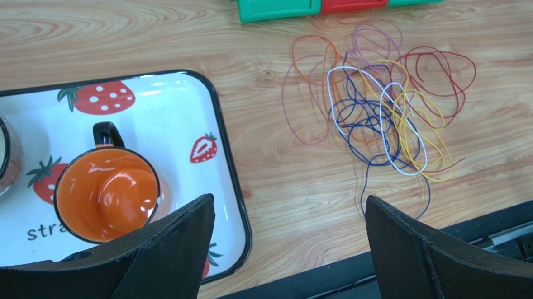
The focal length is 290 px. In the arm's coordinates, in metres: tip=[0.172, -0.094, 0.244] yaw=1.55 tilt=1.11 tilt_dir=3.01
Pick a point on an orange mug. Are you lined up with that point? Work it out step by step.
Orange mug: at (111, 191)
Where the gripper would land if lowered vertically: (248, 218)
Gap right in the picture ≈ -0.158 m
Gap up in the picture ≈ 0.027 m
Picture right, in the arm's axes = (cos(yaw), sin(yaw)) = (cos(1.55), sin(1.55)) = (0.021, 1.000)
Picture up, in the arm's axes = (-sin(yaw), cos(yaw)) = (-1.000, 0.021)
Move = gap right × picture right + gap up × picture up = -0.158 × (0.021, 1.000) + 0.027 × (-1.000, 0.021) = (-0.030, -0.157) m
Goal = tip + move = (0.172, -0.094) + (-0.030, -0.157) = (0.142, -0.251) m
Length of the move = √((-0.030)² + (-0.157)²) = 0.160 m
Lined up (within 0.02 m)? 0.160 ≥ 0.02, so no
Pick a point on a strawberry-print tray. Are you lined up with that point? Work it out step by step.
Strawberry-print tray: at (161, 107)
Where the gripper would land if lowered vertically: (248, 218)
Gap right in the picture ≈ -0.116 m
Gap up in the picture ≈ 0.138 m
Picture right, in the arm's axes = (cos(yaw), sin(yaw)) = (cos(1.55), sin(1.55)) = (0.021, 1.000)
Picture up, in the arm's axes = (-sin(yaw), cos(yaw)) = (-1.000, 0.021)
Move = gap right × picture right + gap up × picture up = -0.116 × (0.021, 1.000) + 0.138 × (-1.000, 0.021) = (-0.140, -0.113) m
Goal = tip + move = (0.172, -0.094) + (-0.140, -0.113) = (0.032, -0.207) m
Length of the move = √((-0.140)² + (-0.113)²) = 0.180 m
Lined up (within 0.02 m)? 0.180 ≥ 0.02, so no
